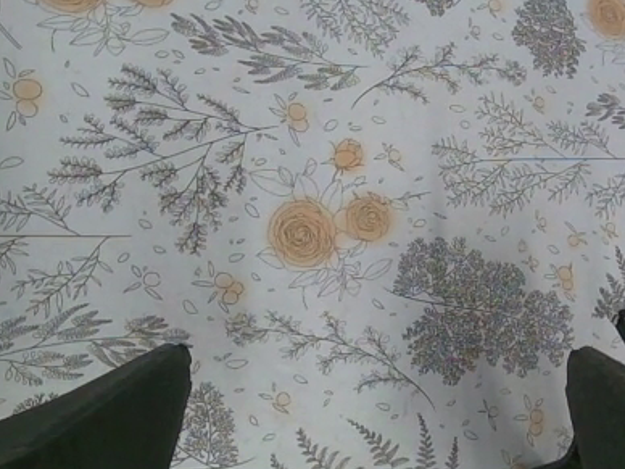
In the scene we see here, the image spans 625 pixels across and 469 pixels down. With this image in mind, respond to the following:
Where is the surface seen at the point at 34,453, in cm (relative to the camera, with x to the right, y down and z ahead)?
(-3.8, 3.0, 8.8)

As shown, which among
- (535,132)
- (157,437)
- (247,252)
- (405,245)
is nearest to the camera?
(157,437)

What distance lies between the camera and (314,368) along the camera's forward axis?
34.9 centimetres

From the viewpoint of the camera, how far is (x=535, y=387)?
0.380m

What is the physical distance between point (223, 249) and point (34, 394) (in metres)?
0.116

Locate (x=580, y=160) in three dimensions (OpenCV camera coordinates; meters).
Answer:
(0.185, -0.052, 0.418)

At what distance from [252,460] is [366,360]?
0.273ft

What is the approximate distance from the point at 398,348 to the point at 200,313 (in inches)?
4.51

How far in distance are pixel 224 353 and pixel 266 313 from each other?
0.031 meters

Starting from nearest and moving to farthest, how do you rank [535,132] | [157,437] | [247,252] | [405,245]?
[157,437]
[247,252]
[405,245]
[535,132]

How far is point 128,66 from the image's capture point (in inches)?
13.97

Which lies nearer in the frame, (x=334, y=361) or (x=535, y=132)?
(x=334, y=361)

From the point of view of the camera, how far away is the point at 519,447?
37.0 centimetres

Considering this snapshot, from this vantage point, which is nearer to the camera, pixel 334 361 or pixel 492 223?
pixel 334 361

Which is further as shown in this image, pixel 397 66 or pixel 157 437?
pixel 397 66

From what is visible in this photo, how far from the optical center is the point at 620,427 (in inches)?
4.21

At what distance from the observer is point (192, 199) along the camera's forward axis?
0.350m

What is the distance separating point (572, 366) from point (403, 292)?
9.03 inches

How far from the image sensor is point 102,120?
1.137 feet

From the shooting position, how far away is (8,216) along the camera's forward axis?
32.7cm

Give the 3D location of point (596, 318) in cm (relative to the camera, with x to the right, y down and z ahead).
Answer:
(19.1, 5.6, 40.0)

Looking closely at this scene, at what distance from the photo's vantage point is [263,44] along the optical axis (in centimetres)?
37.6

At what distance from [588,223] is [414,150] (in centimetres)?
13.5
